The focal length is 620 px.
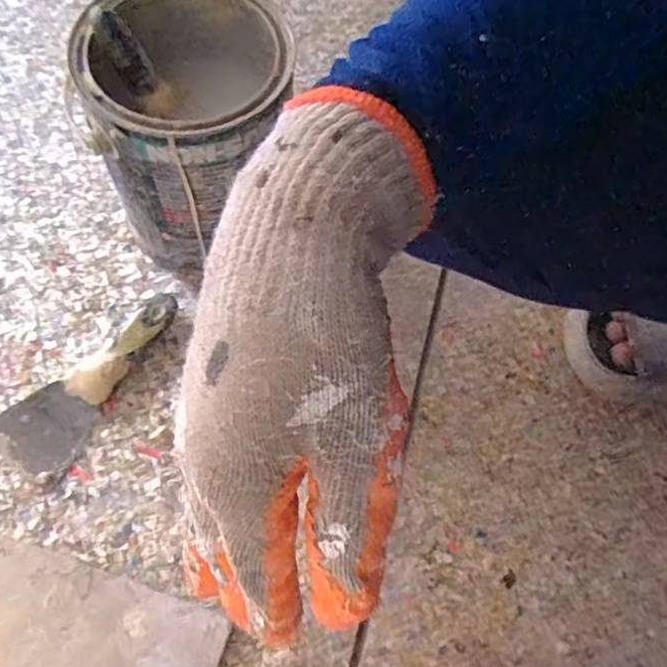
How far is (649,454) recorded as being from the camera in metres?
0.55

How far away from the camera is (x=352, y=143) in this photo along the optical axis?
18.5cm

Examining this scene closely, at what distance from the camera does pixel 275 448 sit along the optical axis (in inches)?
7.21

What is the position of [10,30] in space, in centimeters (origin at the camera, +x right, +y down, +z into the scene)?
(-37.2, -34.7, 70.8)

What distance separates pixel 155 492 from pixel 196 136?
28.4 cm

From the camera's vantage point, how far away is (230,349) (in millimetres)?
184

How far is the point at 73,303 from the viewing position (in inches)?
22.47

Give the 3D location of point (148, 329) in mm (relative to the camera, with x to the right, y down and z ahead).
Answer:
(-163, -3, 537)

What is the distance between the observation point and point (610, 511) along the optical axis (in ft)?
1.74

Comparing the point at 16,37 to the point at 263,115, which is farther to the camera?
the point at 16,37

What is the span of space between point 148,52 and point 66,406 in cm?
29.4

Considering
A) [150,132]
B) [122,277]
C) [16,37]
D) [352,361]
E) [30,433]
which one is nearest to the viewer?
[352,361]

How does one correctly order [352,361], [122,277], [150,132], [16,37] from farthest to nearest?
1. [16,37]
2. [122,277]
3. [150,132]
4. [352,361]

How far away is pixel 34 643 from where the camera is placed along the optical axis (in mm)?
438

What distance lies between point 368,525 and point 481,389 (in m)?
0.39

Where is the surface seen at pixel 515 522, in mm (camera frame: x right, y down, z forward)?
(153, 160, 519)

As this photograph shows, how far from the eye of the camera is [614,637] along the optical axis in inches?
19.05

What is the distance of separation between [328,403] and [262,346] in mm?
26

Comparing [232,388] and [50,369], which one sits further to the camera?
[50,369]

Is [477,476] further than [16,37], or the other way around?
[16,37]

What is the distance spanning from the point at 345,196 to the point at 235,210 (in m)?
0.04

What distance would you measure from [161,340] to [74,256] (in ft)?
0.42

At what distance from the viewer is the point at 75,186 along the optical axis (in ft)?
2.06
